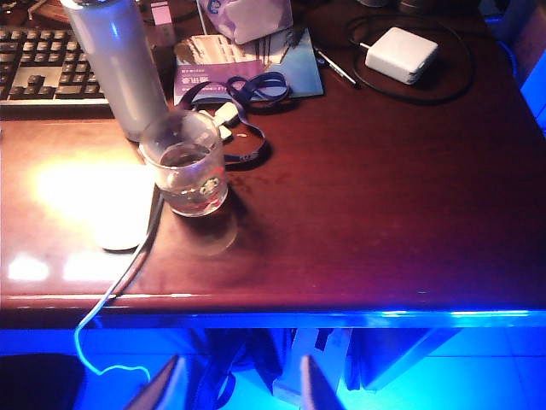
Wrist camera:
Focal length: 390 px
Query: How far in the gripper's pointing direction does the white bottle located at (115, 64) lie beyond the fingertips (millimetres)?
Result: Still 360 millimetres.
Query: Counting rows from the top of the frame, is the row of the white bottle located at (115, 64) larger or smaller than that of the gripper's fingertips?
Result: The row number is smaller for the white bottle located at (115, 64).
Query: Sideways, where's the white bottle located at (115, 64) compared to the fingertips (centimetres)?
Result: Looks like 16.6 centimetres to the left.
